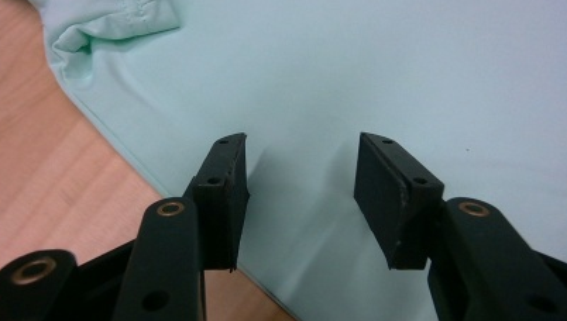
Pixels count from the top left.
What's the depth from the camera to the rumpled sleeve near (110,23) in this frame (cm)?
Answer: 12.6
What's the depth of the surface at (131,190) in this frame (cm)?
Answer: 11.1
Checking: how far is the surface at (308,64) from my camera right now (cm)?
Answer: 12.3
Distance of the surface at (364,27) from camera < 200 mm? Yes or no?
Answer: Yes.
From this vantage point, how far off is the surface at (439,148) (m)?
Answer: 0.108
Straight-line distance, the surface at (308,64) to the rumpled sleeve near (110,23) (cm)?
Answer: 8.4
